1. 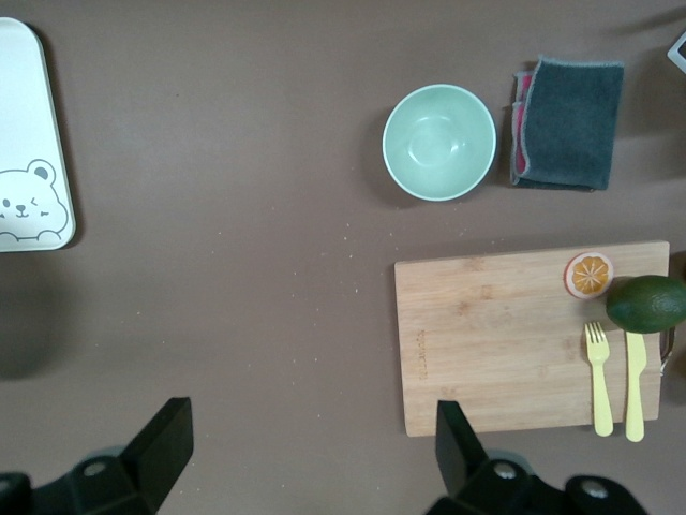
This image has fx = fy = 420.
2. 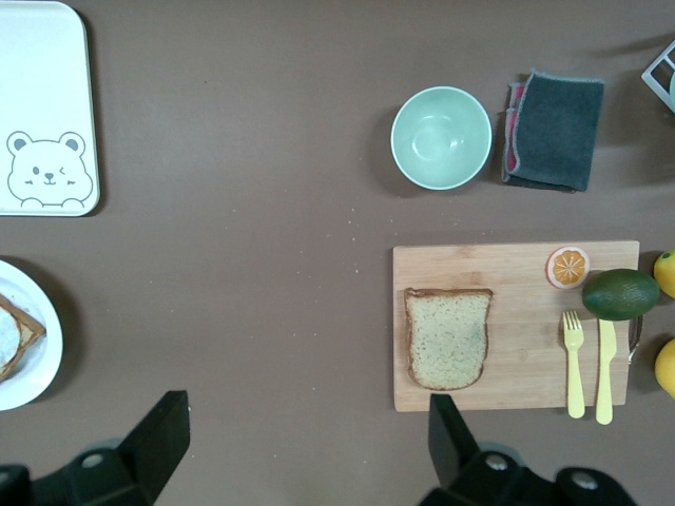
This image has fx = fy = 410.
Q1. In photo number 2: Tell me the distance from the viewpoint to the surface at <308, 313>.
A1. That's 0.577 m.

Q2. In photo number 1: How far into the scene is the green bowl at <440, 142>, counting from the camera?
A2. About 0.475 m.

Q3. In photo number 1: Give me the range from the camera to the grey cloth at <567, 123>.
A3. Around 0.462 m.

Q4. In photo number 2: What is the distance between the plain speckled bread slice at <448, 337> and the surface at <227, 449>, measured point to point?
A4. My estimate is 0.371 m.

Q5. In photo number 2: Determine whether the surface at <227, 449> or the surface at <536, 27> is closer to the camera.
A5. The surface at <536, 27> sits closer.

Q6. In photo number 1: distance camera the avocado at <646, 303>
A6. The avocado at <646, 303> sits about 0.447 m away.

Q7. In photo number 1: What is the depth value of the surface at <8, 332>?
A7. Roughly 0.558 m from the viewpoint.

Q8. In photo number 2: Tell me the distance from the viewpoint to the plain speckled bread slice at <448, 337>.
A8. About 0.553 m.

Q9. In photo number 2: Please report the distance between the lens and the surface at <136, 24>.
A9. I'd estimate 0.520 m.

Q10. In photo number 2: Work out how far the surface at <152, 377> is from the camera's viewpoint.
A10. I'd say 0.597 m.

